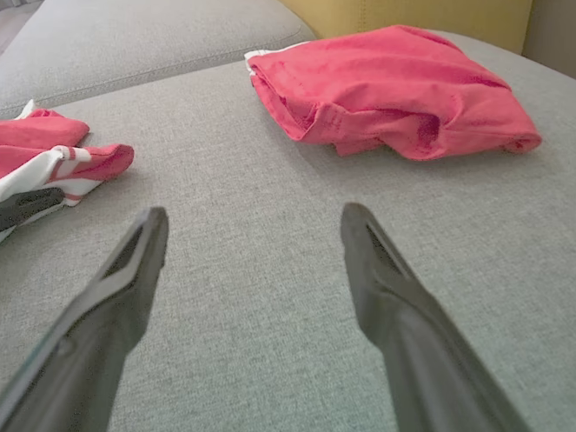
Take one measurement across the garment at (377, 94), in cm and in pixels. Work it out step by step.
Actual size ≈ 16.3 cm
Opposite edges: (263, 103), (507, 85)
Size in pixels = sqrt((507 - 263)^2 + (103 - 85)^2) = 245 px
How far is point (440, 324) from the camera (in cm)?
7.2
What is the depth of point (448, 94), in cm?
24.3
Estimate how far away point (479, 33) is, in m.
0.633
